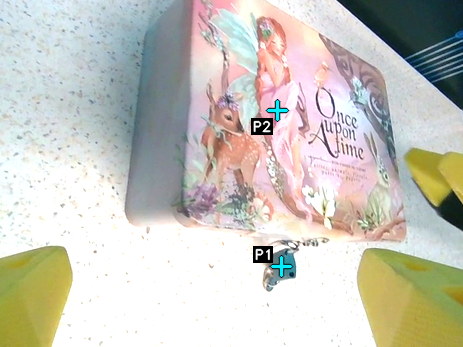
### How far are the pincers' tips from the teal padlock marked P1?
I estimate 8.4in.

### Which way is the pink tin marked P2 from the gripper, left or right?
Right, I think.

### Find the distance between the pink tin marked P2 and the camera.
Roughly 9.3in from the viewpoint.

